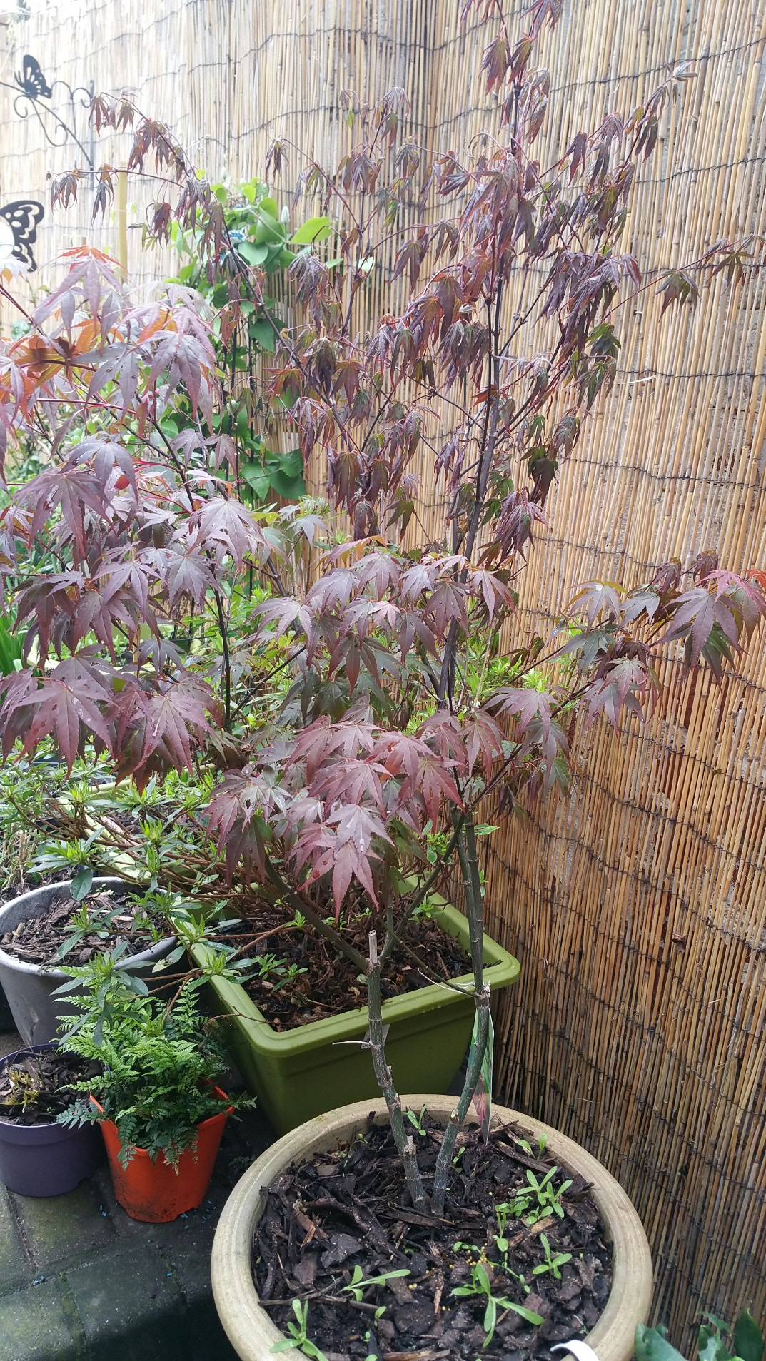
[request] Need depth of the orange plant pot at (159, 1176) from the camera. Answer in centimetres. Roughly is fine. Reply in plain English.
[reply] 132 centimeters from the camera.
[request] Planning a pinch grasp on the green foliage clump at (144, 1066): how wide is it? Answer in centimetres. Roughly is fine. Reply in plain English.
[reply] I'd put it at 19 centimeters.
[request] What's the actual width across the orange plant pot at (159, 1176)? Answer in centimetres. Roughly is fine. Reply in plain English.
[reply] About 13 centimeters, judging by the image.
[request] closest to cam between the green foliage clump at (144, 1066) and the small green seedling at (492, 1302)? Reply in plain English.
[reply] I'd say the small green seedling.
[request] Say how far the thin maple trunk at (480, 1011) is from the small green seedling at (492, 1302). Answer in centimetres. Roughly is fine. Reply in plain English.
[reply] 25 centimeters or so.
